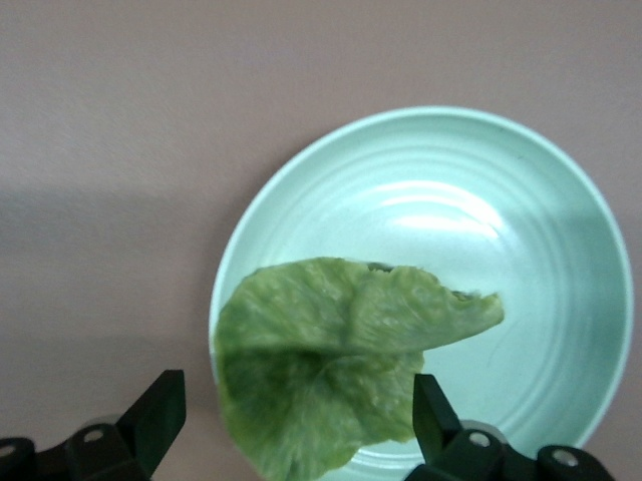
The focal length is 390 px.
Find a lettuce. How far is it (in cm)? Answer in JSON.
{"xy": [331, 372], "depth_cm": 18.8}
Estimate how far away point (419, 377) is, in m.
0.14
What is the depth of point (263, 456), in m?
0.17
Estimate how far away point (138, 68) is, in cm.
18.4
